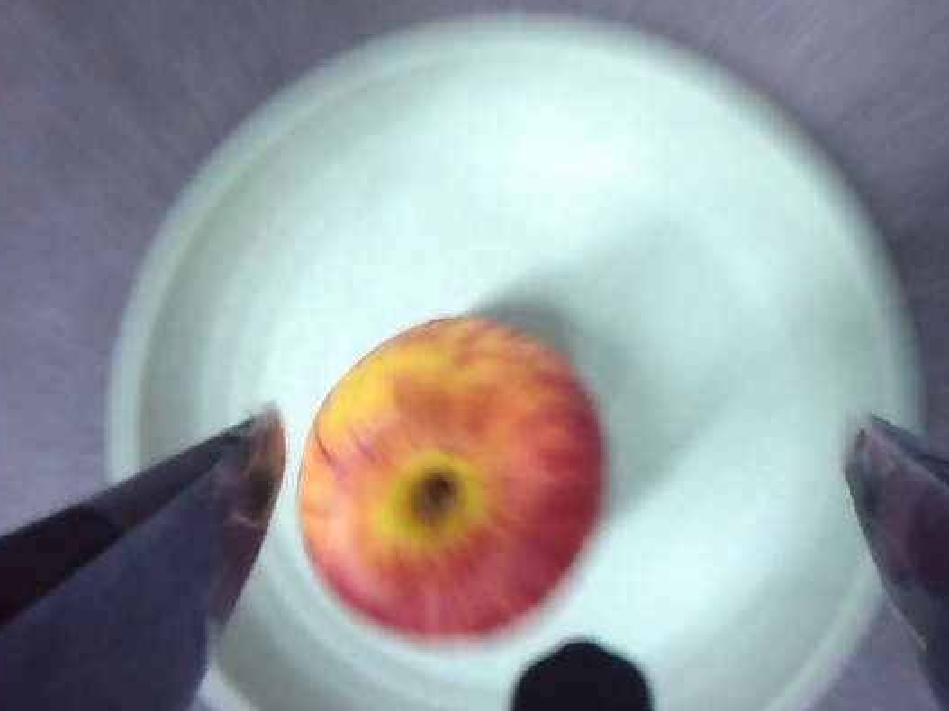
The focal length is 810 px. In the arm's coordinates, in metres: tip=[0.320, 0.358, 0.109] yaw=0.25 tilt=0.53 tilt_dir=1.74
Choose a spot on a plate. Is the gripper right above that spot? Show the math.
Plate: pixel (568, 179)
Spot straight below the gripper: (560, 428)
Offset right in the picture ~ 0.003 m
Offset up in the picture ~ 0.066 m
Picture right, in the arm's axes = (cos(yaw), sin(yaw)) = (cos(0.25), sin(0.25)) = (0.969, 0.247)
Picture up, in the arm's axes = (-sin(yaw), cos(yaw)) = (-0.247, 0.969)
Move = offset right * picture right + offset up * picture up = 0.003 * (0.969, 0.247) + 0.066 * (-0.247, 0.969) = (-0.013, 0.065) m
Goal = tip + move = (0.320, 0.358) + (-0.013, 0.065) = (0.307, 0.423) m
Length of the move = sqrt((-0.013)**2 + 0.065**2) = 0.066 m
Lined up (within 0.02 m)? 0.066 >= 0.02, so no
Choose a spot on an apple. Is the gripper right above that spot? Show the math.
Apple: pixel (452, 472)
Spot straight below the gripper: (560, 428)
Offset right in the picture ~ -0.021 m
Offset up in the picture ~ -0.008 m
Picture right, in the arm's axes = (cos(yaw), sin(yaw)) = (cos(0.25), sin(0.25)) = (0.969, 0.247)
Picture up, in the arm's axes = (-sin(yaw), cos(yaw)) = (-0.247, 0.969)
Move = offset right * picture right + offset up * picture up = -0.021 * (0.969, 0.247) + (-0.008) * (-0.247, 0.969) = (-0.018, -0.013) m
Goal = tip + move = (0.320, 0.358) + (-0.018, -0.013) = (0.302, 0.345) m
Length of the move = sqrt((-0.018)**2 + (-0.013)**2) = 0.022 m
Lined up (within 0.02 m)? 0.022 >= 0.02, so no
